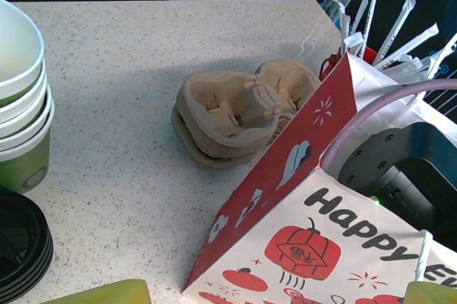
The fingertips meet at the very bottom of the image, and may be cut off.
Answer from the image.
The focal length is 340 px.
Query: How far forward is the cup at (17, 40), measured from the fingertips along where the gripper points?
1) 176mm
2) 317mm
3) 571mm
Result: 1
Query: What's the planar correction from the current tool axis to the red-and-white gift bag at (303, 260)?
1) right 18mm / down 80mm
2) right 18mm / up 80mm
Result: 1
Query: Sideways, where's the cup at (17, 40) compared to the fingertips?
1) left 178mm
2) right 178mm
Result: 1
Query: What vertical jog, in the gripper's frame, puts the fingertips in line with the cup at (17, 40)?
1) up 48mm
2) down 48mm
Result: 1
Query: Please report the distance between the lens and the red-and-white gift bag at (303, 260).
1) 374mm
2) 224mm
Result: 2
